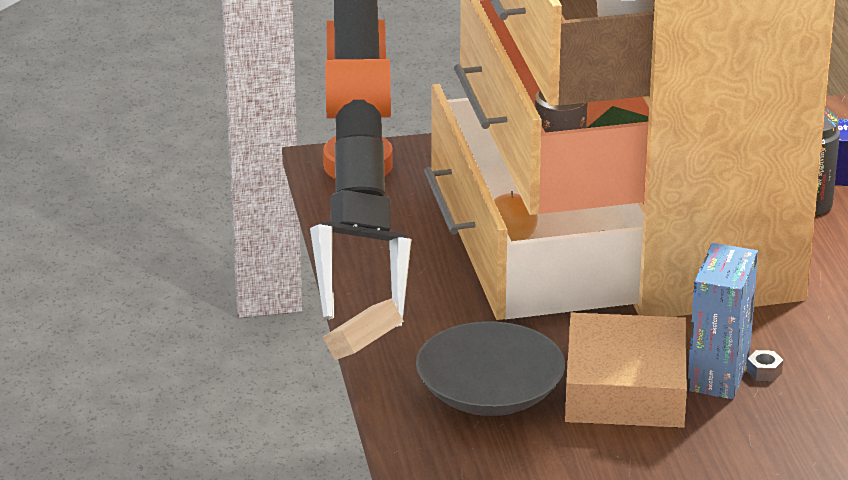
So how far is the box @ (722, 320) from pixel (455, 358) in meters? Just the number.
0.34
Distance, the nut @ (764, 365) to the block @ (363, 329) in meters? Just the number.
0.51
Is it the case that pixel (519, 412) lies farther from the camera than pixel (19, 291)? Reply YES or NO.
NO.
